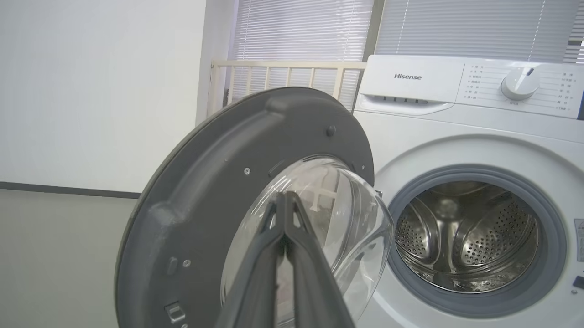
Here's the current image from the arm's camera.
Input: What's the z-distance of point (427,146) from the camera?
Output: About 0.481 m.
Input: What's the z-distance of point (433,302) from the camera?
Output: About 0.482 m.
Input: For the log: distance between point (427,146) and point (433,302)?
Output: About 0.349 m.
